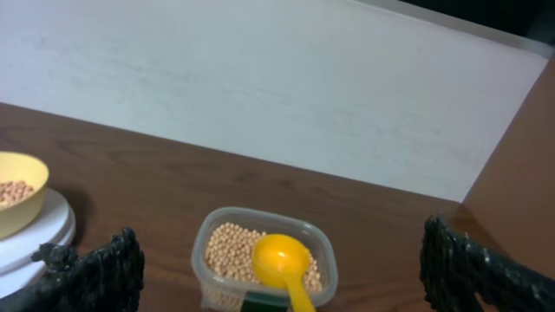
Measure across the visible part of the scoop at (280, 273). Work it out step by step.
True size ~ 5.4 cm
Edges: (256, 276), (305, 271)
Size in pixels = sqrt((305 - 256)**2 + (276 - 271)**2) = 49 px
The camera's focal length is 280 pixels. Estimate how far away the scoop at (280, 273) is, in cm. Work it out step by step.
Distance from the camera = focal length * true size / size in pixels = 280 * 5.4 / 49 = 30.9 cm
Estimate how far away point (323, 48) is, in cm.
54.6
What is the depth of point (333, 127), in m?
0.619
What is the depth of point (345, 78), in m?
0.573
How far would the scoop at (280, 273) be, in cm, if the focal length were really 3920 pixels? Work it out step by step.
Distance from the camera = focal length * true size / size in pixels = 3920 * 5.4 / 49 = 432.0 cm
